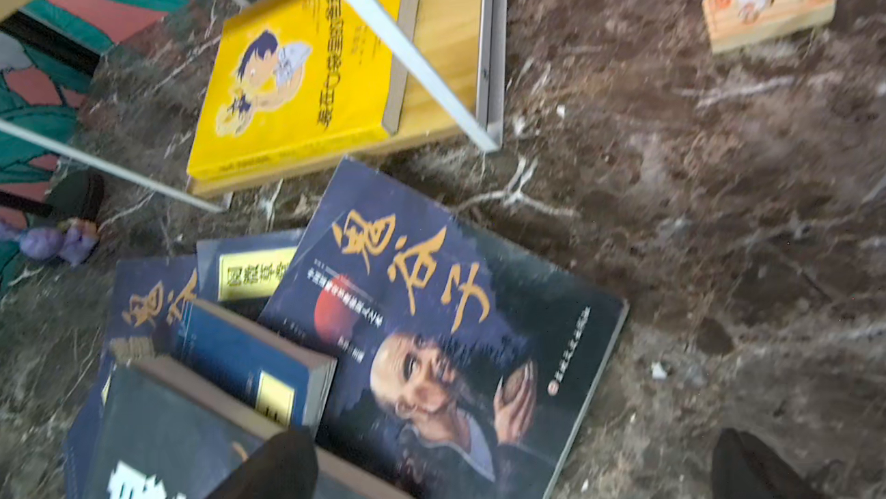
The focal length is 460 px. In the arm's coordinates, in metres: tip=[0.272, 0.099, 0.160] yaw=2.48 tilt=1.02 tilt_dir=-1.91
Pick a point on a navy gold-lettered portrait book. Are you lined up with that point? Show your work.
Navy gold-lettered portrait book: at (467, 337)
Spot straight below the gripper: (652, 450)
Offset right in the image ≈ -0.089 m
Offset up in the image ≈ 0.052 m
Image right, in the arm's axes = (cos(yaw), sin(yaw)) = (cos(2.48), sin(2.48)) = (-0.789, 0.614)
Image up, in the arm's axes = (-sin(yaw), cos(yaw)) = (-0.614, -0.789)
Move = offset right × image right + offset up × image up = -0.089 × (-0.789, 0.614) + 0.052 × (-0.614, -0.789) = (0.038, -0.096) m
New position = tip + move = (0.272, 0.099) + (0.038, -0.096) = (0.310, 0.003) m
Length of the move = √(0.038² + (-0.096)²) = 0.103 m
Lined up (within 0.02 m)? 0.103 ≥ 0.02, so no
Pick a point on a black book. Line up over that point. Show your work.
Black book: at (180, 433)
Spot straight below the gripper: (652, 450)
Offset right in the image ≈ -0.251 m
Offset up in the image ≈ 0.010 m
Image right, in the arm's axes = (cos(yaw), sin(yaw)) = (cos(2.48), sin(2.48)) = (-0.789, 0.614)
Image up, in the arm's axes = (-sin(yaw), cos(yaw)) = (-0.614, -0.789)
Move = offset right × image right + offset up × image up = -0.251 × (-0.789, 0.614) + 0.010 × (-0.614, -0.789) = (0.192, -0.162) m
New position = tip + move = (0.272, 0.099) + (0.192, -0.162) = (0.464, -0.063) m
Length of the move = √(0.192² + (-0.162)²) = 0.251 m
Lined up before moving (within 0.02 m)? 0.251 ≥ 0.02, so no
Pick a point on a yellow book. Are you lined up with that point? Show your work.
Yellow book: at (307, 81)
Spot straight below the gripper: (652, 450)
Offset right in the image ≈ -0.208 m
Offset up in the image ≈ 0.233 m
Image right, in the arm's axes = (cos(yaw), sin(yaw)) = (cos(2.48), sin(2.48)) = (-0.789, 0.614)
Image up, in the arm's axes = (-sin(yaw), cos(yaw)) = (-0.614, -0.789)
Move = offset right × image right + offset up × image up = -0.208 × (-0.789, 0.614) + 0.233 × (-0.614, -0.789) = (0.021, -0.312) m
New position = tip + move = (0.272, 0.099) + (0.021, -0.312) = (0.293, -0.213) m
Length of the move = √(0.021² + (-0.312)²) = 0.313 m
Lined up (within 0.02 m)? 0.313 ≥ 0.02, so no
